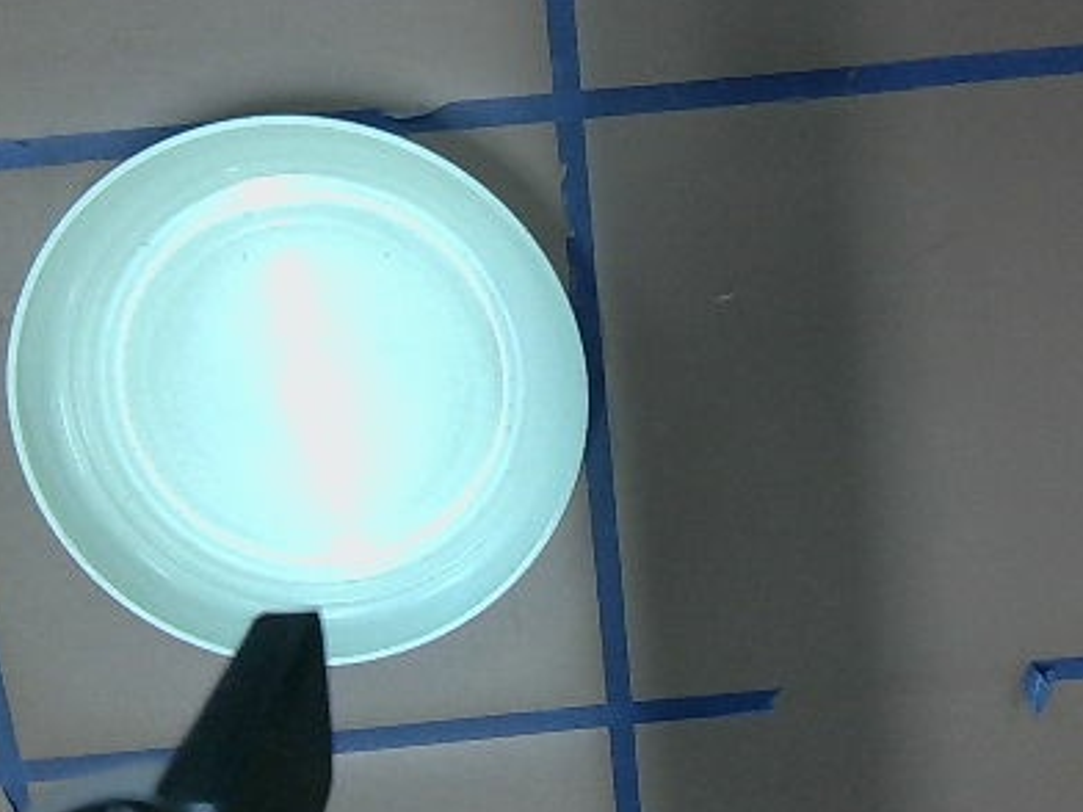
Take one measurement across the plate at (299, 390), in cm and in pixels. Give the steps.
True size ~ 19.8 cm
Edge pixels: (9, 389), (587, 389)
Size in pixels = 587 - 9 = 578 px
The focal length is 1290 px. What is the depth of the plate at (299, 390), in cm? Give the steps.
Depth = focal length * true size / size in pixels = 1290 * 19.8 / 578 = 44.2 cm
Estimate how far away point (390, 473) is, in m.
0.471
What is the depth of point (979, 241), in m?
0.466
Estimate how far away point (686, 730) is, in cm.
51.0
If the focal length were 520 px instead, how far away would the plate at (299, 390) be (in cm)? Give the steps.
Depth = focal length * true size / size in pixels = 520 * 19.8 / 578 = 17.8 cm
